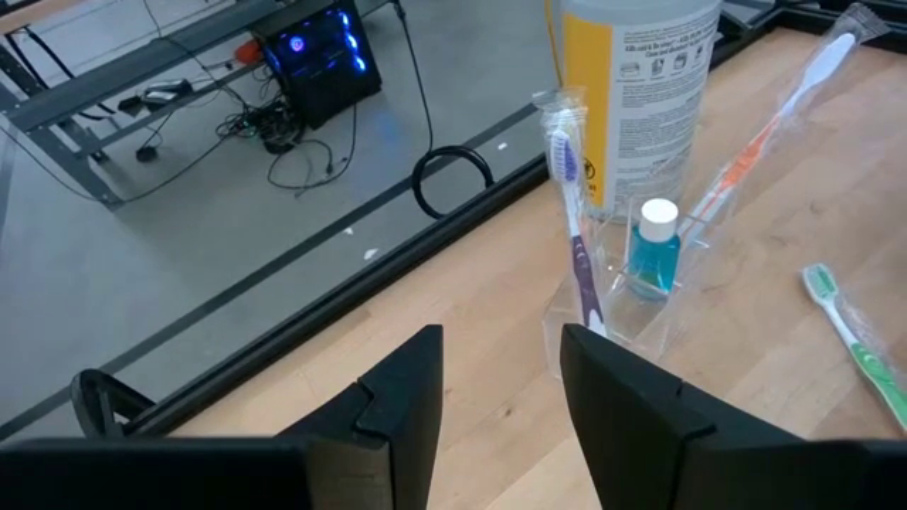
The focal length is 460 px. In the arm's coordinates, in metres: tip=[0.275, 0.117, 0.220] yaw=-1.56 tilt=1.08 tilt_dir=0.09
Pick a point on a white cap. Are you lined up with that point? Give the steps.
White cap: at (659, 210)
Going straight down, the gripper lands: below the image
Error right in the image ≈ 0.105 m
Error up in the image ≈ 0.167 m
Image right, in the arm's axes = (cos(yaw), sin(yaw)) = (cos(-1.56), sin(-1.56)) = (0.011, -1.000)
Image up, in the arm's axes = (-sin(yaw), cos(yaw)) = (1.000, 0.011)
Move = error right × image right + error up × image up = 0.105 × (0.011, -1.000) + 0.167 × (1.000, 0.011) = (0.168, -0.103) m
New position = tip + move = (0.275, 0.117) + (0.168, -0.103) = (0.443, 0.014) m
Distance to move = √(0.168² + (-0.103)²) = 0.197 m
Lined up (within 0.02 m)? 0.197 ≥ 0.02, so no
